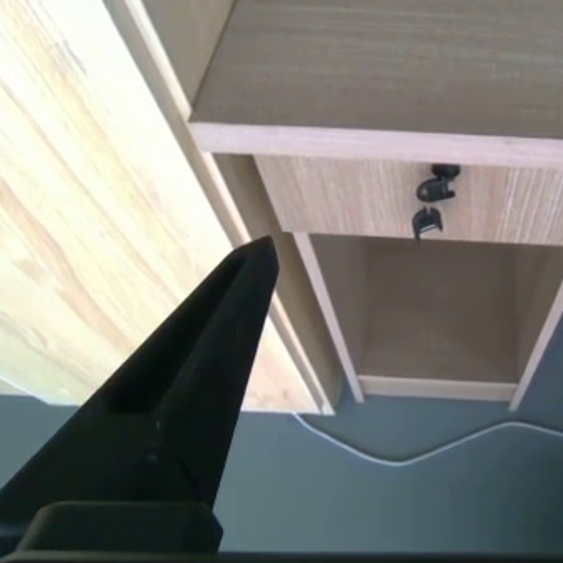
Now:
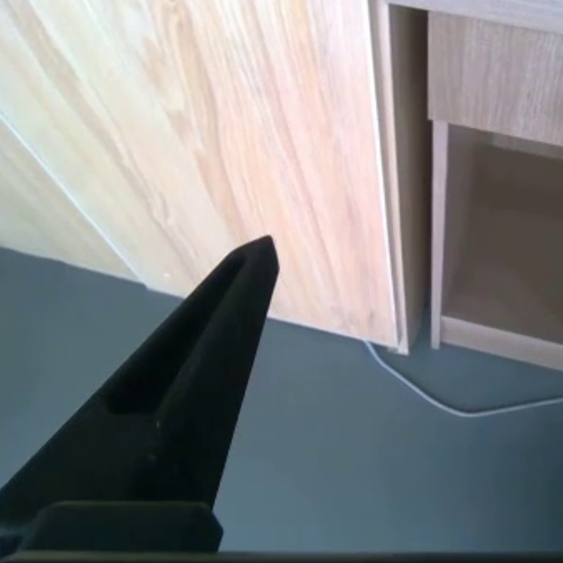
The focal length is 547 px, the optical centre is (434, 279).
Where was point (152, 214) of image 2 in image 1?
[29, 342]
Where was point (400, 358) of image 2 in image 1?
[327, 420]
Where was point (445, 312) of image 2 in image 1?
[360, 371]
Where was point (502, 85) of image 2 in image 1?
[344, 196]
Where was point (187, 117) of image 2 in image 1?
[35, 263]
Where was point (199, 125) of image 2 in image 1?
[50, 268]
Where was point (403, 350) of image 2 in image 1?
[328, 412]
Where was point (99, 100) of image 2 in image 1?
out of view
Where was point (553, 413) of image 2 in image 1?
[483, 445]
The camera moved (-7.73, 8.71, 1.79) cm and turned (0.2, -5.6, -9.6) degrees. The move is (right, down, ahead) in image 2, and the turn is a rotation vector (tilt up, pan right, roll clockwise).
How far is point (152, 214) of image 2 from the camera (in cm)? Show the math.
Same point in image 1: (29, 342)
Lens distortion: small
With the camera's turn undone = (29, 342) rotated by (-0.2, 5.6, 9.6) degrees = (102, 280)
Disparity in y = 280 - 214 = 66 px
Pixels from centre = 280 - 279 = 1 px
Depth = (focal length * move down - pixels from centre * move ahead) / disparity = (547 * 8.71 - 1 * 1.79) / 66 = (4764.37 - 1.79) / 66 = 4762.58 / 66 = 72.2 cm
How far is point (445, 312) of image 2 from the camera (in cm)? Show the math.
Same point in image 1: (360, 371)
Lens distortion: small
With the camera's turn undone = (360, 371) rotated by (-0.2, 5.6, 9.6) degrees = (399, 363)
Disparity in y = 363 - 312 = 51 px
Pixels from centre = 363 - 279 = 84 px
Depth = (focal length * move down - pixels from centre * move ahead) / disparity = (547 * 8.71 - 84 * 1.79) / 51 = (4764.37 - 150.36) / 51 = 4614.01 / 51 = 90.5 cm
